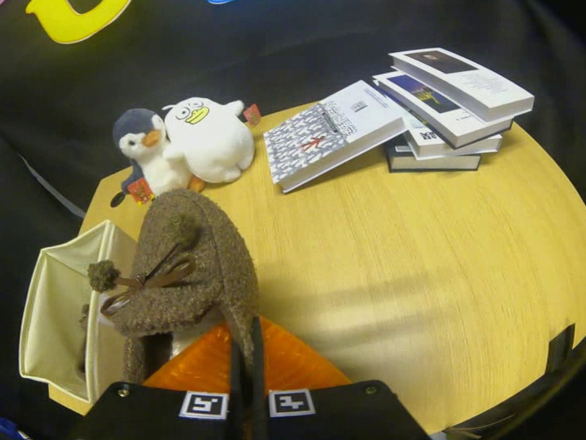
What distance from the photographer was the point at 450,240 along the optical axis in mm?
333

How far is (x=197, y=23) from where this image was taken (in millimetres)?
394

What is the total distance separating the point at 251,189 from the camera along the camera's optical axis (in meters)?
0.495

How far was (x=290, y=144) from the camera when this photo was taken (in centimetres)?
47.8

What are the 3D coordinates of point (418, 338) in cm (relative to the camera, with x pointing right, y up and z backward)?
(16.2, -16.5, -27.8)

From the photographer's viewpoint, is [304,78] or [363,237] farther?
[304,78]

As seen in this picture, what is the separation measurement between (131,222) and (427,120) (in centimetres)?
65.3

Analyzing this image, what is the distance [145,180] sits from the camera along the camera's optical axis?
450 mm

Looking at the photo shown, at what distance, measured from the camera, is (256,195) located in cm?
48.3

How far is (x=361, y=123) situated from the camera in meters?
0.404

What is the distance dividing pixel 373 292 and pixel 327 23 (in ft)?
1.957

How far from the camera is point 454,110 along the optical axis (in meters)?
0.345

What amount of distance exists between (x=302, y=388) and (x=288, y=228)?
35.1 cm

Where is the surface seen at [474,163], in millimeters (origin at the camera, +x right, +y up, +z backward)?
(304, 101, -358)

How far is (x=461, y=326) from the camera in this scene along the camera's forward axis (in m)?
0.264

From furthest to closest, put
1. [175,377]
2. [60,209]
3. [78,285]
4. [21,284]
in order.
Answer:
[60,209], [21,284], [78,285], [175,377]

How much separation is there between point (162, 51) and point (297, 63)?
311 millimetres

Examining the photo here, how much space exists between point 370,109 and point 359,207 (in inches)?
7.65

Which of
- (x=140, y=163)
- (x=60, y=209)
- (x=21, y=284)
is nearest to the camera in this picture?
(x=140, y=163)

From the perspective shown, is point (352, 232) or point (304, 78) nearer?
point (352, 232)

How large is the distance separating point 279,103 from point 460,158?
1.471 feet

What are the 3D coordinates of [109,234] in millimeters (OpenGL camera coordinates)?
(-224, -21, -273)

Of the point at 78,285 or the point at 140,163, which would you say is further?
the point at 140,163
